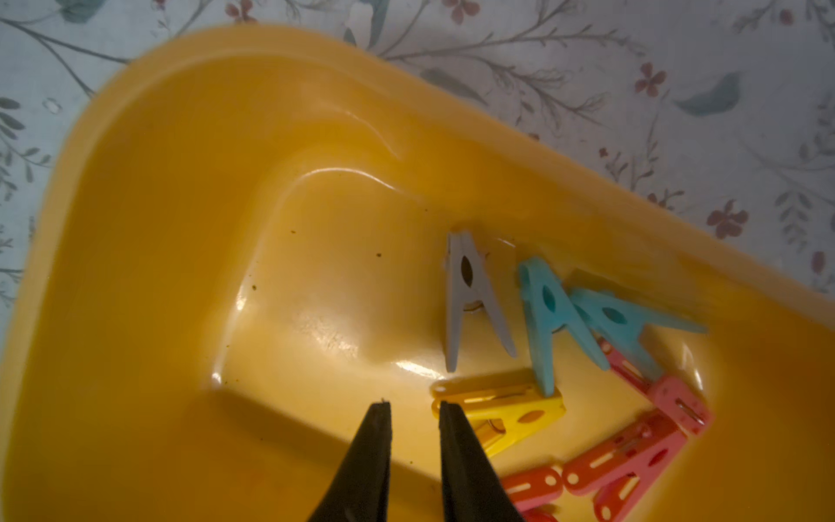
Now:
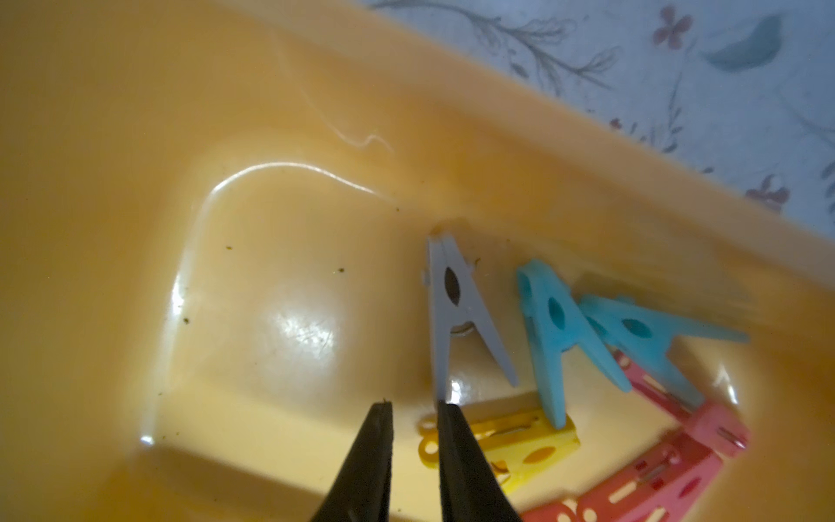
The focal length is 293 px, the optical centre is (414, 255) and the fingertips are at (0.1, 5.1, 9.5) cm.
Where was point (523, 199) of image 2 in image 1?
[527, 208]
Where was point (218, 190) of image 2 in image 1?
[290, 187]
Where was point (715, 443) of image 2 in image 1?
[679, 419]
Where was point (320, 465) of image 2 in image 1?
[348, 417]
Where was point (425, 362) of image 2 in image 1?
[441, 332]
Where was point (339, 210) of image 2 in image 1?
[380, 208]
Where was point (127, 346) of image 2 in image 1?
[211, 303]
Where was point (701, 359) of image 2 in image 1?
[667, 343]
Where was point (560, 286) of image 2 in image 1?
[553, 279]
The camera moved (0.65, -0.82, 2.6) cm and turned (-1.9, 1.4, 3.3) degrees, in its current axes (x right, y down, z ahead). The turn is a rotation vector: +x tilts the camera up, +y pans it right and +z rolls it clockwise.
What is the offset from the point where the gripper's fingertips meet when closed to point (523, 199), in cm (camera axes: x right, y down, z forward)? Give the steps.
Same point in image 1: (527, 208)
Lens distortion: small
With the camera's turn undone = (527, 208) rotated by (1.9, -1.4, -3.3) degrees = (516, 192)
Shift in x = 516 - 523 = -7 px, too small to triangulate
Depth ~ 10.1 cm
Right of the camera = (x - centre x) * depth / focal length = (523 - 414) * 10.1 / 293 = 3.8 cm
Down from the camera = (y - centre y) * depth / focal length = (199 - 255) * 10.1 / 293 = -1.9 cm
From the fingertips = (right, down, depth) - fingertips = (3.8, -1.9, 10.1) - (0.1, 5.1, 9.5) = (3.7, -7.0, 0.6) cm
Between the fingers? no
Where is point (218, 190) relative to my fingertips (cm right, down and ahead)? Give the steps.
Same point in image 1: (290, 187)
Lens distortion: small
With the camera's turn undone = (290, 187) rotated by (1.9, -1.4, -3.3) degrees = (276, 184)
Shift in x = 276 - 218 = 58 px
Pixels from centre = 276 - 414 = -138 px
Depth = (focal length * move right - pixels from centre * move ahead) / shift = (293 * 0.65 - (-138) * 2.6) / 58 = (190.45 - (-358.8)) / 58 = 549.25 / 58 = 9.5 cm
Right of the camera = (x - centre x) * depth / focal length = (218 - 414) * 9.5 / 293 = -6.4 cm
Down from the camera = (y - centre y) * depth / focal length = (190 - 255) * 9.5 / 293 = -2.1 cm
From the fingertips = (right, down, depth) - fingertips = (-6.4, -2.1, 9.5) - (0.1, 5.1, 9.5) = (-6.5, -7.2, 0.0) cm
Between the fingers? no
